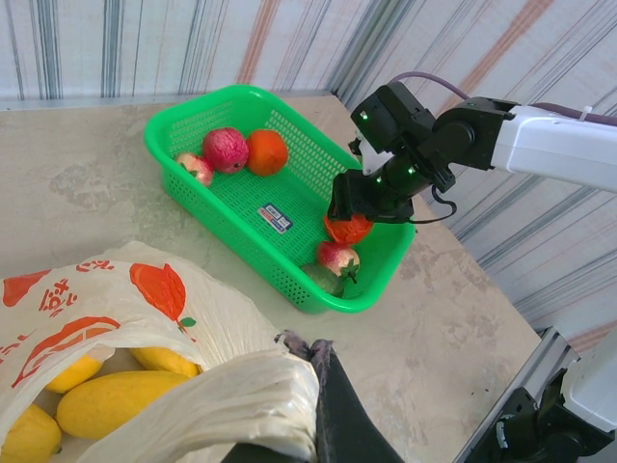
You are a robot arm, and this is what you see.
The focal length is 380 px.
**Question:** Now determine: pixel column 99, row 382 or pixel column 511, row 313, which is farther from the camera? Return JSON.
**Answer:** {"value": "pixel column 511, row 313"}

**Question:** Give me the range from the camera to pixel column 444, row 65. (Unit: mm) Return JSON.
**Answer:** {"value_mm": 780}

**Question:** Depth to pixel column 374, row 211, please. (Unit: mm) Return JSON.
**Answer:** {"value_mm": 514}

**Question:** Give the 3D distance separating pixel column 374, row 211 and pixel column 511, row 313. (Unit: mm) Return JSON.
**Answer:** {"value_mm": 414}

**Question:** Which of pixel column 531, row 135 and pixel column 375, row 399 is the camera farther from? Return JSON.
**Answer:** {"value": "pixel column 375, row 399"}

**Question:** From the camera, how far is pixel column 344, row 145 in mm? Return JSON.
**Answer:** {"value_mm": 820}

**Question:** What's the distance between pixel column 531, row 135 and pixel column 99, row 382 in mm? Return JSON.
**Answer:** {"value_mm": 452}

